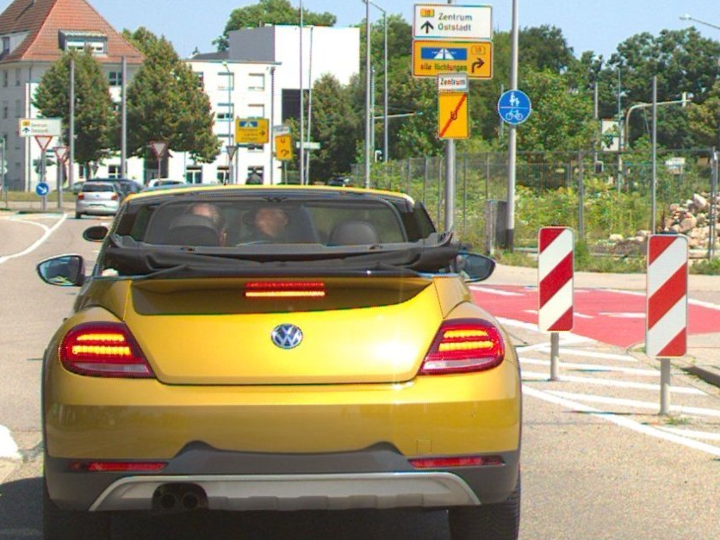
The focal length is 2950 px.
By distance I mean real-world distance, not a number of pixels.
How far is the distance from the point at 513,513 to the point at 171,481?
3.89 ft

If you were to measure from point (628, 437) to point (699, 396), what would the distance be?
3038 millimetres

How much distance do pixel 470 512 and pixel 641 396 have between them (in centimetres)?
954

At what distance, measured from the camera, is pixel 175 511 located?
402 inches

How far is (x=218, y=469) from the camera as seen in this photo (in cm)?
998

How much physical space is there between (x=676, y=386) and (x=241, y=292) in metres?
10.8

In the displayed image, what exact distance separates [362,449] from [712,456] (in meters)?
5.86

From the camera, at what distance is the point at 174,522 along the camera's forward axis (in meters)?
10.2

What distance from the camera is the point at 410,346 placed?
10.3 meters

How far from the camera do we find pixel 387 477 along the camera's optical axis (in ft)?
33.0

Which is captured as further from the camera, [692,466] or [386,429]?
[692,466]

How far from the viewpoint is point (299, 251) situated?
1153 centimetres

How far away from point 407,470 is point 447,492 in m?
0.21

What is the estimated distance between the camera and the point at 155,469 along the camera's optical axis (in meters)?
10.1

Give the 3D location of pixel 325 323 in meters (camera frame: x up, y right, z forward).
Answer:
(-0.18, -0.12, 10.29)

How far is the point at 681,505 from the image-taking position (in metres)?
13.2

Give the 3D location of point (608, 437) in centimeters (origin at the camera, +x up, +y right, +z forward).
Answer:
(-95, 142, 1680)

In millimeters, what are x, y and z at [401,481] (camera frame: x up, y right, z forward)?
(-712, 143, 10033)

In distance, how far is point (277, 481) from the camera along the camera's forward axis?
33.2 feet
